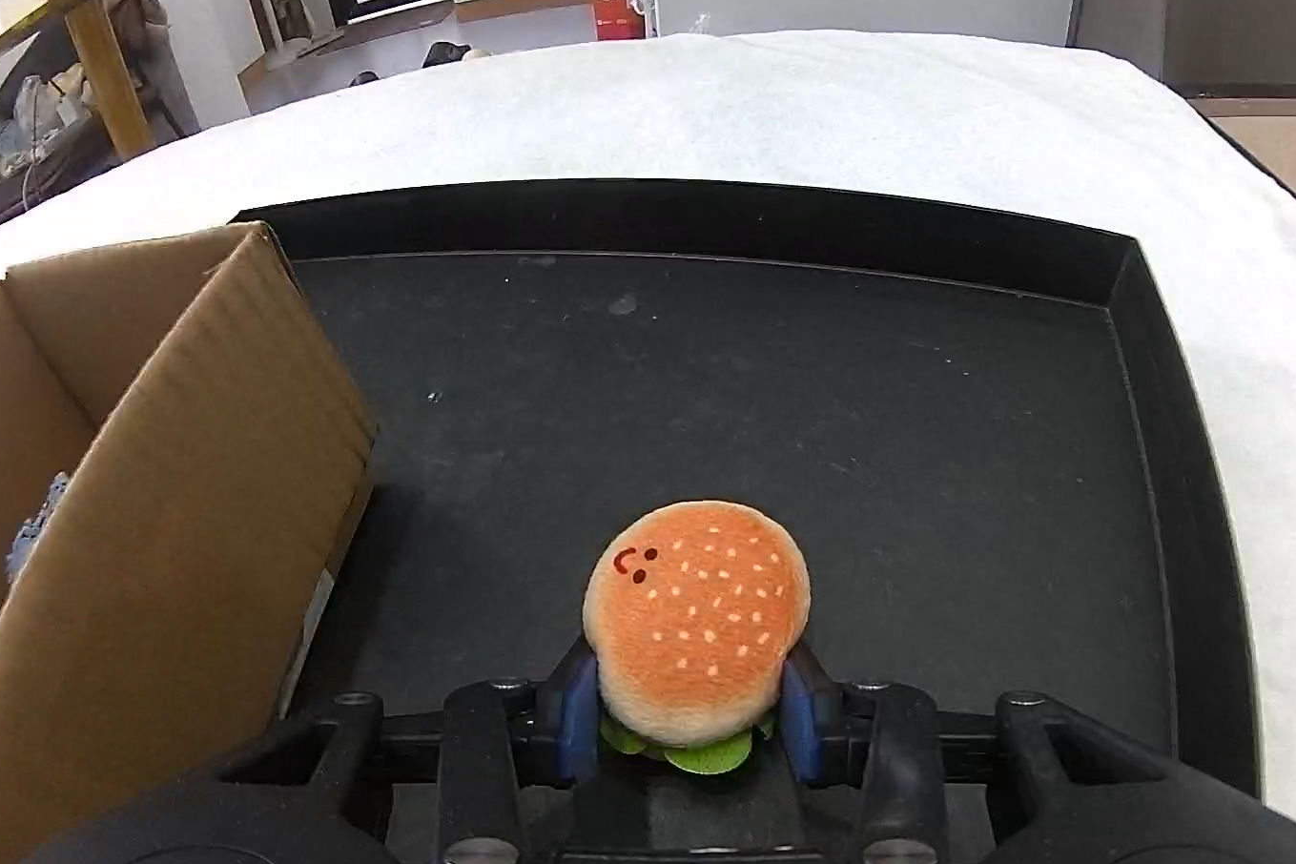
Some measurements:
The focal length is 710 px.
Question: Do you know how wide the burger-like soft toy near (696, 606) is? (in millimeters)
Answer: 38 millimeters

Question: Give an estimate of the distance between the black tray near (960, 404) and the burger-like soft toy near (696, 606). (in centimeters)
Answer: 13.2 centimeters

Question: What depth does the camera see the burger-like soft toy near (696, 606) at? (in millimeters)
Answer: 122 millimeters

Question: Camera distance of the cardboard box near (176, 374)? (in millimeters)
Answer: 119 millimeters

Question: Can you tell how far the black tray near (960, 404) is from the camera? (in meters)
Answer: 0.214 meters

